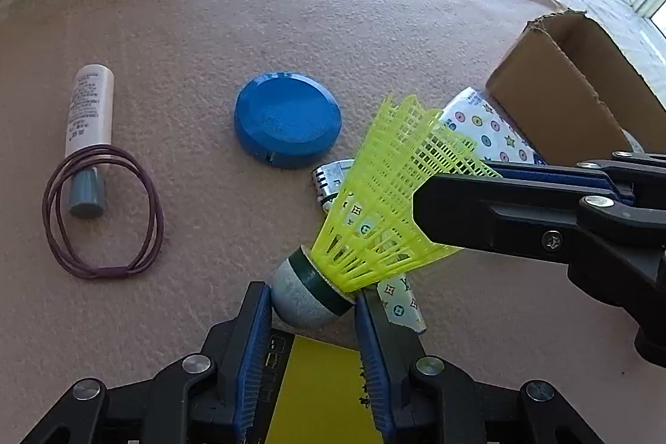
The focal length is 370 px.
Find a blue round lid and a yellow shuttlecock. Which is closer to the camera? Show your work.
Blue round lid: pixel (287, 126), depth ≈ 16.2 cm
Yellow shuttlecock: pixel (370, 200), depth ≈ 11.0 cm
Depths: 11.0 < 16.2
Answer: yellow shuttlecock
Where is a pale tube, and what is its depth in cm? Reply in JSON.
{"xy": [88, 140], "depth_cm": 12.9}
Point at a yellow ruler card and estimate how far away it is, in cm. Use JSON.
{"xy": [322, 418], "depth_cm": 12.2}
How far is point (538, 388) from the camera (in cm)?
6.1
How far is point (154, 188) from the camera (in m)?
0.14
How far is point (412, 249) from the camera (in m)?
0.10
